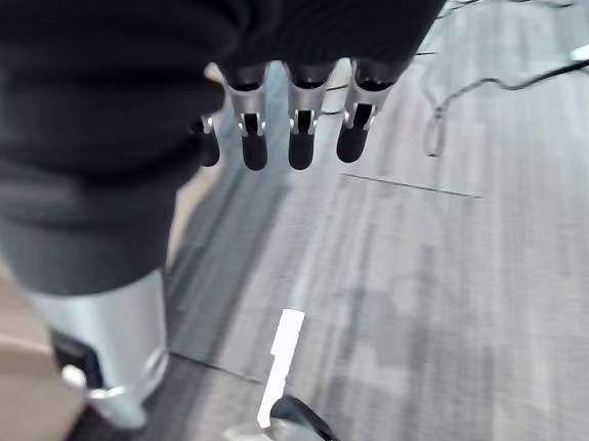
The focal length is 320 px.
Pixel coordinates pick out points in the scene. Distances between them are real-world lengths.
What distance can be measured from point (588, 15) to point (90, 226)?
1414 millimetres

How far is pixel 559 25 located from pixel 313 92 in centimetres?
119.3

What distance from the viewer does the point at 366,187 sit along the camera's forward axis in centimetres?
71.2

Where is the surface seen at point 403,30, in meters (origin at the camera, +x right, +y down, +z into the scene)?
(0.025, -0.045, 0.077)

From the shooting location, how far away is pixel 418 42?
0.08 m

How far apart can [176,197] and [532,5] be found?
134.3 cm

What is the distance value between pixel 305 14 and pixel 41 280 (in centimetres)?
8.1

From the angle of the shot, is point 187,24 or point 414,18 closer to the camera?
point 187,24

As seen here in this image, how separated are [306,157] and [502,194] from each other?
0.65 m

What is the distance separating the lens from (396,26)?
0.08 meters

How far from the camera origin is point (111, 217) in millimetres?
65

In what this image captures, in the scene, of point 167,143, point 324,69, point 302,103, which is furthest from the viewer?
point 302,103

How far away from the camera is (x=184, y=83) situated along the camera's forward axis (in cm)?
6.2

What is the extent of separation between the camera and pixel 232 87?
145 millimetres

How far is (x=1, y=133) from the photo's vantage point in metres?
0.05

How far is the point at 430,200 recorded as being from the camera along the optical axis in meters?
0.68

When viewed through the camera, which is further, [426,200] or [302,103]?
[426,200]

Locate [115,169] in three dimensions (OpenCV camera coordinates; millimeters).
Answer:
(-34, -10, 62)

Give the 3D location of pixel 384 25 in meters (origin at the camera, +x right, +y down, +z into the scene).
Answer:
(0.020, -0.044, 0.075)

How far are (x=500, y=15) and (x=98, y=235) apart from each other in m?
1.26

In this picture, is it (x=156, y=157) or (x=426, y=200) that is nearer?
(x=156, y=157)

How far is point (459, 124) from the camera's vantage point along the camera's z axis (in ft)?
2.54

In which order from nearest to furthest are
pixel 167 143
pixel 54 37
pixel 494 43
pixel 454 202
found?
pixel 54 37 → pixel 167 143 → pixel 454 202 → pixel 494 43
